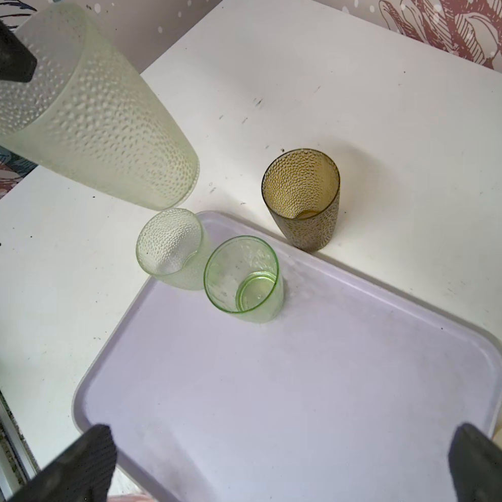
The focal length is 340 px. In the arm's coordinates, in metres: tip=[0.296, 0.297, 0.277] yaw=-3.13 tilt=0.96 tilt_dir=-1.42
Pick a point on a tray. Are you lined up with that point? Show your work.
Tray: at (282, 427)
Spot straight below the gripper: (334, 436)
Offset right in the image ≈ -0.050 m
Offset up in the image ≈ 0.008 m
Image right, in the arm's axes = (cos(yaw), sin(yaw)) = (cos(-3.13), sin(-3.13)) = (-1.000, -0.012)
Image up, in the arm's axes = (-sin(yaw), cos(yaw)) = (0.012, -1.000)
Move = offset right × image right + offset up × image up = -0.050 × (-1.000, -0.012) + 0.008 × (0.012, -1.000) = (0.050, -0.007) m
New position = tip + move = (0.296, 0.297) + (0.050, -0.007) = (0.346, 0.290) m
Length of the move = √(0.050² + (-0.007)²) = 0.050 m
Lined up (within 0.02 m)? 0.050 ≥ 0.02, so no
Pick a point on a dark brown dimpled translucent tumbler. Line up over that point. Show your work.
Dark brown dimpled translucent tumbler: at (302, 183)
Spot straight below the gripper: (334, 436)
Offset right in the image ≈ -0.013 m
Offset up in the image ≈ 0.235 m
Image right, in the arm's axes = (cos(yaw), sin(yaw)) = (cos(-3.13), sin(-3.13)) = (-1.000, -0.012)
Image up, in the arm's axes = (-sin(yaw), cos(yaw)) = (0.012, -1.000)
Move = offset right × image right + offset up × image up = -0.013 × (-1.000, -0.012) + 0.235 × (0.012, -1.000) = (0.016, -0.235) m
New position = tip + move = (0.296, 0.297) + (0.016, -0.235) = (0.312, 0.062) m
Length of the move = √(0.016² + (-0.235)²) = 0.236 m
Lined up to begin with (within 0.02 m)? 0.236 ≥ 0.02, so no
